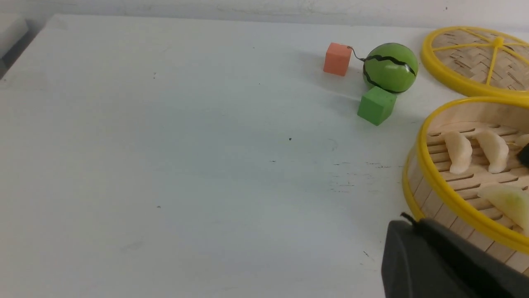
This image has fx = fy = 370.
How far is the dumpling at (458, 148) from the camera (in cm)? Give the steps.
Actual span ≈ 5.0 cm
Endpoints: (455, 131), (463, 172)
Span in the image = √((463 − 455)² + (172 − 131)²) = 42 px
Depth = focal length × actual span ÷ span in the image = 370 × 5.0 ÷ 42 = 44.0 cm
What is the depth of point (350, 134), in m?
0.50
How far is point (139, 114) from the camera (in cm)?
51.1
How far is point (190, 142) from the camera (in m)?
0.48
